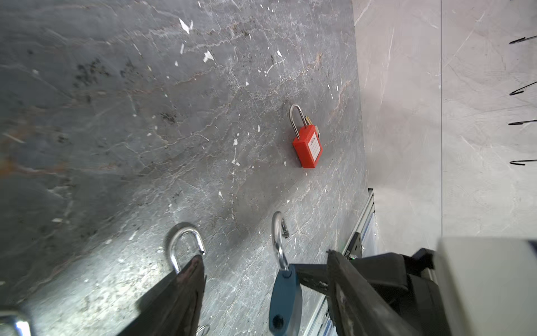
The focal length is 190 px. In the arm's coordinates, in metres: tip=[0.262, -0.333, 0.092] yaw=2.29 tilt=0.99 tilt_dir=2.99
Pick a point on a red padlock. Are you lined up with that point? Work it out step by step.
Red padlock: pixel (308, 147)
Where the gripper would land if lowered vertically: (187, 237)
Error right in the picture ≈ 0.150 m
Error up in the picture ≈ 0.082 m
Picture right, in the arm's axes = (cos(yaw), sin(yaw)) = (cos(2.29), sin(2.29)) = (-0.659, 0.752)
Picture up, in the arm's axes = (-sin(yaw), cos(yaw)) = (-0.752, -0.659)
Move = error right × picture right + error up × picture up = 0.150 × (-0.659, 0.752) + 0.082 × (-0.752, -0.659) = (-0.161, 0.059) m
New position = tip + move = (0.262, -0.333) + (-0.161, 0.059) = (0.101, -0.274) m
Distance to move = √((-0.161)² + 0.059²) = 0.171 m
Lined up (within 0.02 m)? 0.171 ≥ 0.02, so no
